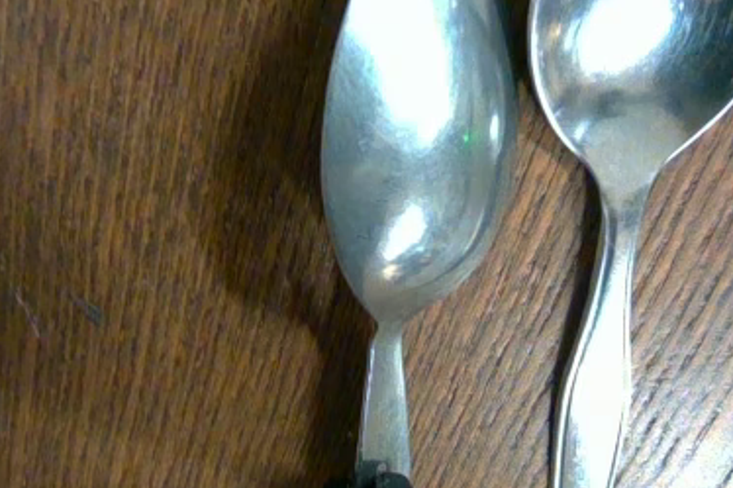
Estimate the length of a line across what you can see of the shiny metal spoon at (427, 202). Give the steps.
Real size ≈ 2.2 cm
Edge pixels: (324, 202), (504, 202)
Size in pixels = 504 − 324 = 180 px
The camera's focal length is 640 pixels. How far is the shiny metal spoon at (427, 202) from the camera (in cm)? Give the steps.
Distance from the camera = focal length × real size ÷ size in pixels = 640 × 2.2 ÷ 180 = 7.8 cm
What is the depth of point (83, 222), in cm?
8.2
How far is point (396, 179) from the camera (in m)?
0.07
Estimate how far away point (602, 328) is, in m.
0.09
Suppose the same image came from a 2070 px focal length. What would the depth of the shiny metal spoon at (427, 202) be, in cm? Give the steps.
Distance from the camera = focal length × real size ÷ size in pixels = 2070 × 2.2 ÷ 180 = 25.3 cm
